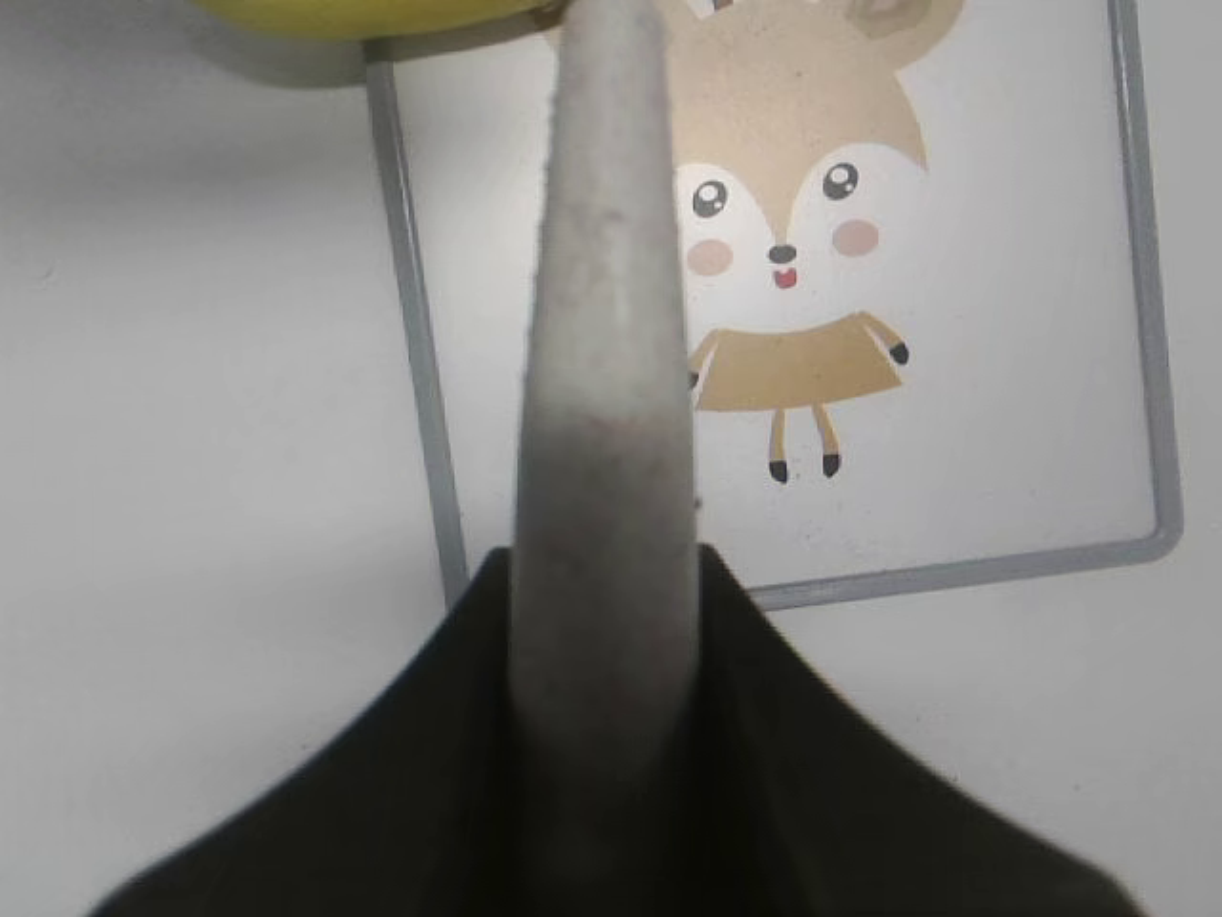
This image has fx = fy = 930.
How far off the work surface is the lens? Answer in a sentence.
The camera is at 11 in.
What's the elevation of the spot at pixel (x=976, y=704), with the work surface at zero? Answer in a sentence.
Its height is 0 in.
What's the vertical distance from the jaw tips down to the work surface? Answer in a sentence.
The tips are 7 in up.
